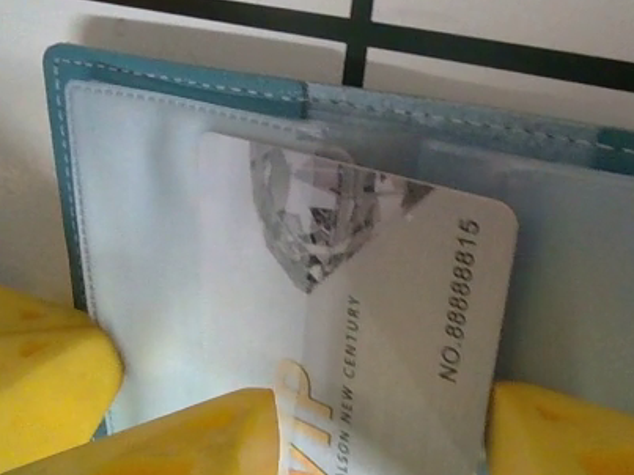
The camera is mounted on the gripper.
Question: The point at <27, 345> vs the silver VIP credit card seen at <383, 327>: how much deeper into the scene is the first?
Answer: 31 mm

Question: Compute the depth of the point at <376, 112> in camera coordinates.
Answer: 94 mm

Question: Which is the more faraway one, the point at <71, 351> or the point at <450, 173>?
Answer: the point at <71, 351>

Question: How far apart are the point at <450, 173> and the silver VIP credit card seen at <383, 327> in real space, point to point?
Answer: 25 mm

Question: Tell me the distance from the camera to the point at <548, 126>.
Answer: 84 mm

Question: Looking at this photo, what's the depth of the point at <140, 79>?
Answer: 110 mm

